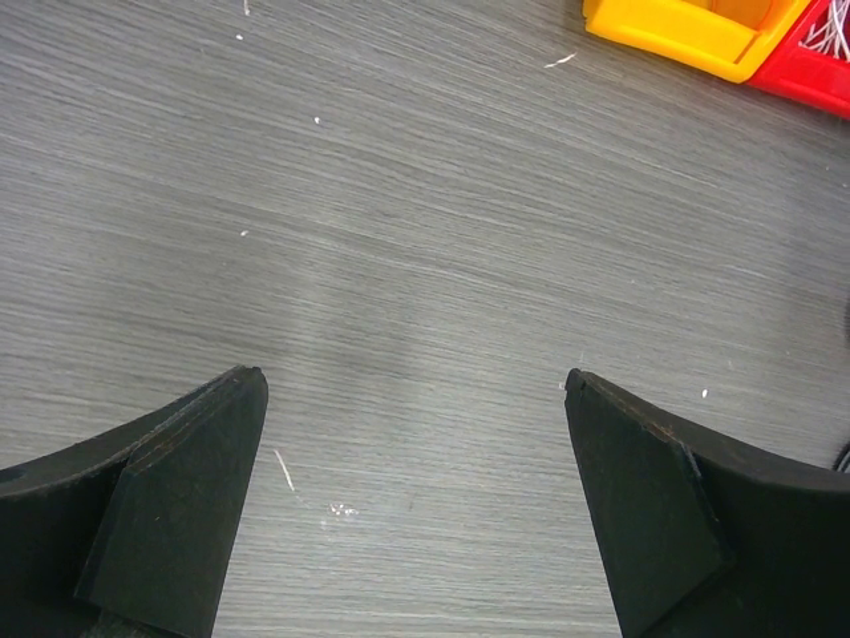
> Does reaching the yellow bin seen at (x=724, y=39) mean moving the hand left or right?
Right
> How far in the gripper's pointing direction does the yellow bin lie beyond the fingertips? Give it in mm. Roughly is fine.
Roughly 246 mm
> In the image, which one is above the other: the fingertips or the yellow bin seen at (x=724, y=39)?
The yellow bin seen at (x=724, y=39)
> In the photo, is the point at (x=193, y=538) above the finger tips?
No
